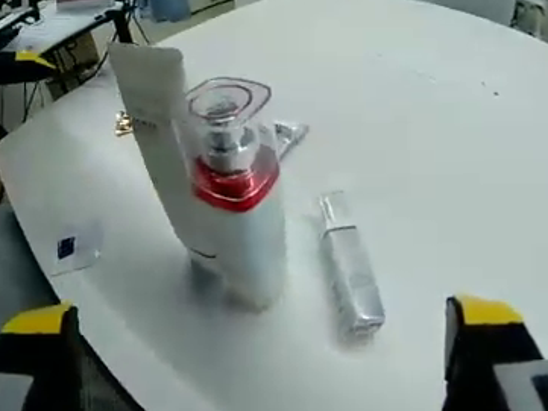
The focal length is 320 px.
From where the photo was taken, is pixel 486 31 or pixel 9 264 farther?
pixel 486 31

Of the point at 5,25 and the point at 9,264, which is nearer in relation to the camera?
the point at 9,264

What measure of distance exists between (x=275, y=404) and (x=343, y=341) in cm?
6.5

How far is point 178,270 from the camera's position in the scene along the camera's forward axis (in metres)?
0.260

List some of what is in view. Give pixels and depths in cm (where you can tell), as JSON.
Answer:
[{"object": "large white oval table", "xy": [495, 158], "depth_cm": 31.6}, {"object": "small clear sachet", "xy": [73, 250]}, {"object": "tall white squeeze tube", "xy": [157, 129], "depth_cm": 15.6}, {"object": "slim silver-white cylindrical bottle", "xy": [348, 282], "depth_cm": 21.2}]

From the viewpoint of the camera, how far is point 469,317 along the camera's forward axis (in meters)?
0.082

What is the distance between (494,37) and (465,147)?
0.556m

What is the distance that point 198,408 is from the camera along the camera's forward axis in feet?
0.601

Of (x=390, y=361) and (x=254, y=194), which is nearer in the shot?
(x=254, y=194)

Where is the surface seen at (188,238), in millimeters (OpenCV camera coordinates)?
(-61, 25, 226)

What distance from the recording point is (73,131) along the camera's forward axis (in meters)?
0.423

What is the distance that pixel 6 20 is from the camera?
881 mm

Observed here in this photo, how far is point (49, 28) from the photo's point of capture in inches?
18.94

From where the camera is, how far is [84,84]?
0.541 m

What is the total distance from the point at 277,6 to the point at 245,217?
82.8cm

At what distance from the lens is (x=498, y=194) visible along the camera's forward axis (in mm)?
281

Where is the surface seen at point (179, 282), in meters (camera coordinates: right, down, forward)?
(-0.077, 0.065, 0.251)

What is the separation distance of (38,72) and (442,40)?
723 millimetres
